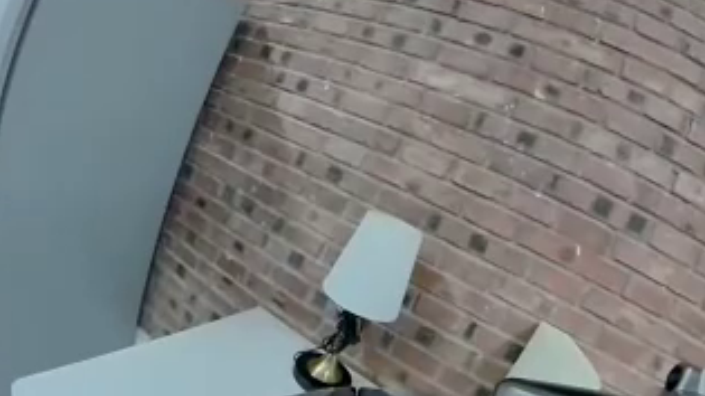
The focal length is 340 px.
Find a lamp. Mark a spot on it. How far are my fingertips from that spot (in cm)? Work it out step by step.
Where the fingertips would meet: pixel (389, 376), depth ≈ 11.0 cm
Lamp: pixel (365, 283), depth ≈ 61.2 cm
Ahead = object depth − fingertip depth = 61.2 − 11.0 = 50.2 cm
Right of the fingertips ≈ -0.9 cm
Down from the fingertips ≈ 6.0 cm
Total distance = √(ahead² + right² + down²) = √(50.2² + (-0.9)² + 6.0²) = 50.6 cm
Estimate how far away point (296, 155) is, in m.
0.844
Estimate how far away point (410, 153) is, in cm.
74.4
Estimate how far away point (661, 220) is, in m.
0.563
